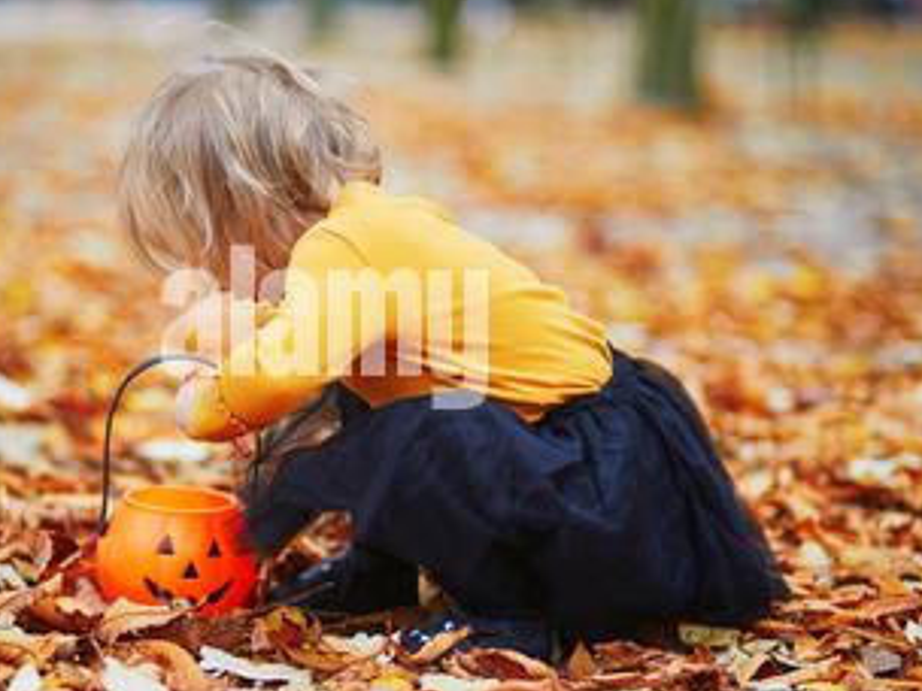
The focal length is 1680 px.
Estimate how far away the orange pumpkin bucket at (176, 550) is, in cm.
286.1
